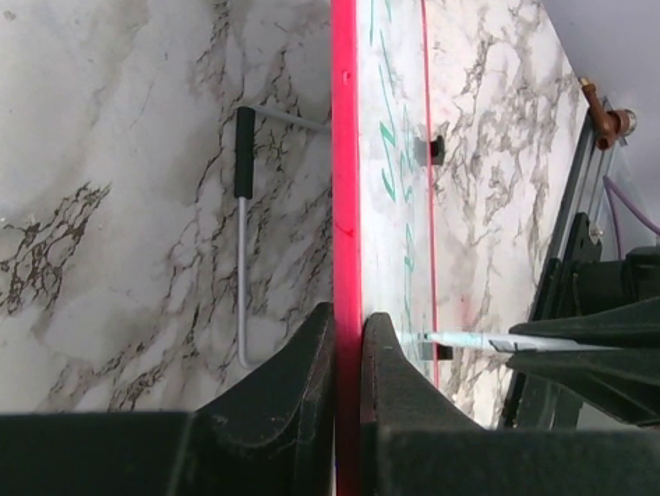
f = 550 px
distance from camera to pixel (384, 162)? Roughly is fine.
17 cm

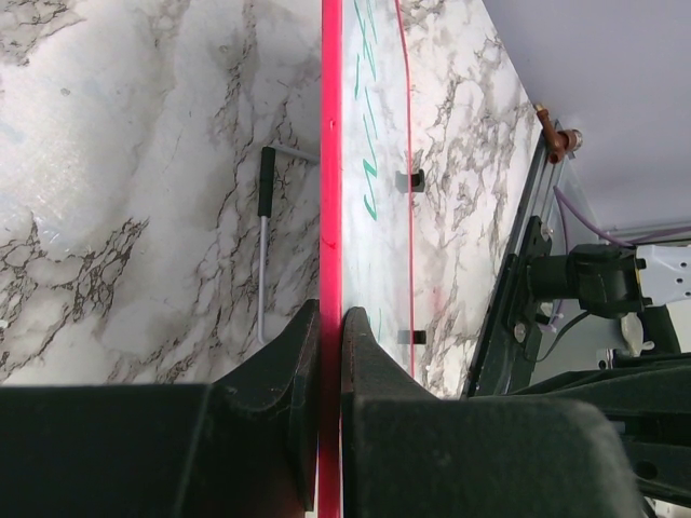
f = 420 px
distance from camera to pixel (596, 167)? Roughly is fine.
78 cm

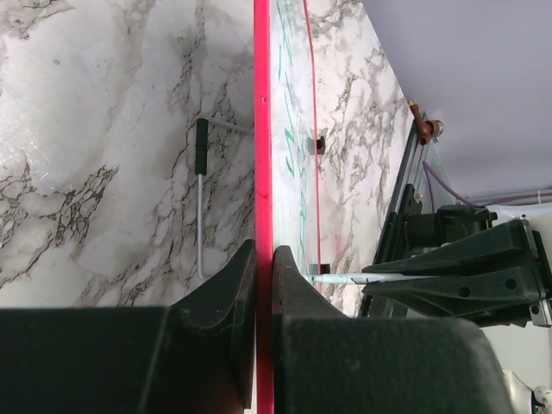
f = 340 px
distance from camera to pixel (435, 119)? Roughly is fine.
78 cm

